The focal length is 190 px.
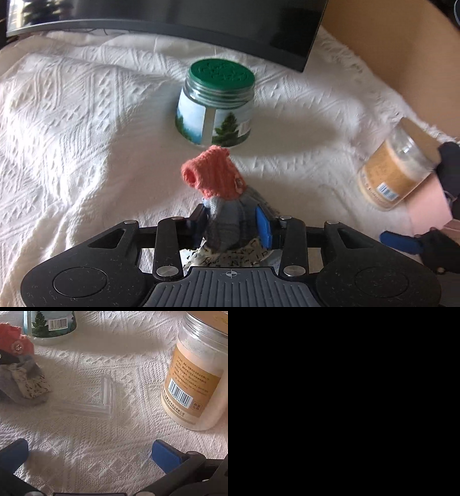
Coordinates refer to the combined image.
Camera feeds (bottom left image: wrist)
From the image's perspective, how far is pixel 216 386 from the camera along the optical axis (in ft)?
0.481

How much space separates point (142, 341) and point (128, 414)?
0.144 meters

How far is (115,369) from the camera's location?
9.04 inches

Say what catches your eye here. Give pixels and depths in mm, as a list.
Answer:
- white cloth (87,382): 207 mm
- green-lidded jar (48,313): 232 mm

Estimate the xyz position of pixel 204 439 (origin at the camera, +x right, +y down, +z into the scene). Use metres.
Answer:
(0.089, 0.035, 0.167)

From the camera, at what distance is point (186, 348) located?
0.489 feet

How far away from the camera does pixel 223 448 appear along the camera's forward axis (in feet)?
0.524

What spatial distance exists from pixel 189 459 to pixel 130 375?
0.153 metres

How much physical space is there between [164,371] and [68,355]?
0.130m

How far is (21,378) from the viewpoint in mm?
164

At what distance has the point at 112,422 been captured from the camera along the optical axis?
17.0cm

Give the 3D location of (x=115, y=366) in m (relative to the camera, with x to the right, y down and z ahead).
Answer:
(0.002, -0.046, 0.234)

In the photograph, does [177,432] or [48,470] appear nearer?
[48,470]

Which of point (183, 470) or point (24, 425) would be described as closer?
point (183, 470)

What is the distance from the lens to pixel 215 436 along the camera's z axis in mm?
170

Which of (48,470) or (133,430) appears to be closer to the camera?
(48,470)

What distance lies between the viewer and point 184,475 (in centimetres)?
7.1

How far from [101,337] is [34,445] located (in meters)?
0.204
